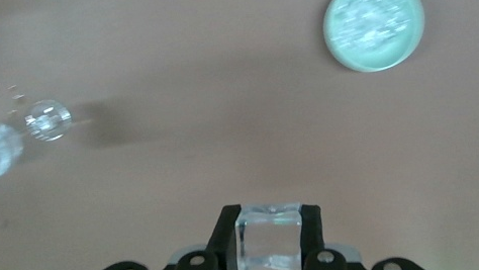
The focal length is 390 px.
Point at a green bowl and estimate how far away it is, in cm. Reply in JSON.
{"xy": [373, 22], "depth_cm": 58.0}
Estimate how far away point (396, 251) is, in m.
0.70
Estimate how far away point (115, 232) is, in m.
0.70
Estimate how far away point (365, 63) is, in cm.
58.4
